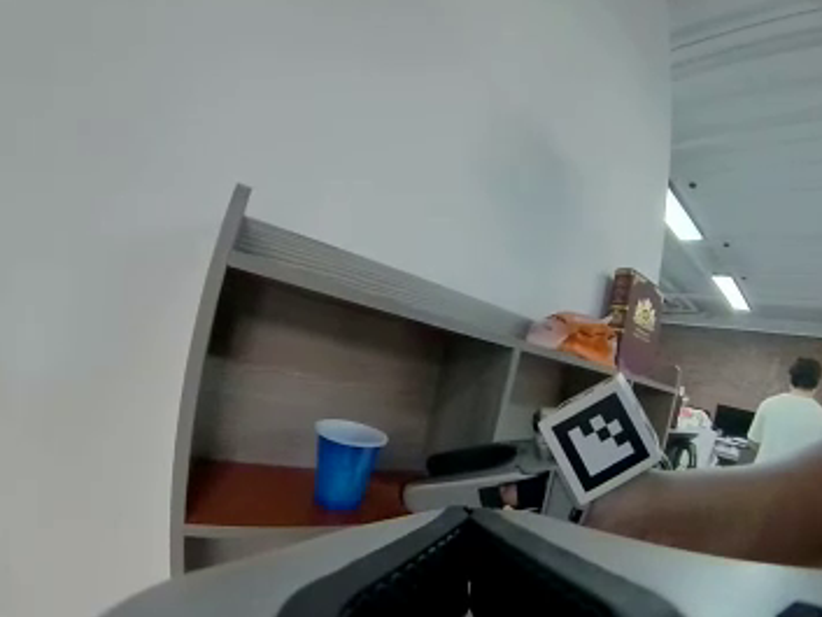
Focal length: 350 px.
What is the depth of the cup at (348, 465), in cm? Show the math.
Physical size ≈ 6.0 cm
Endpoints: (315, 465), (376, 465)
Apparent size = 376 - 315 = 61 px
Distance from the camera = focal length × physical size / apparent size = 350 × 6.0 / 61 = 34.4 cm
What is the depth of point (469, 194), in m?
0.501
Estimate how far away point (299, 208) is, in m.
0.363
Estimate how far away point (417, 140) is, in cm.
44.2
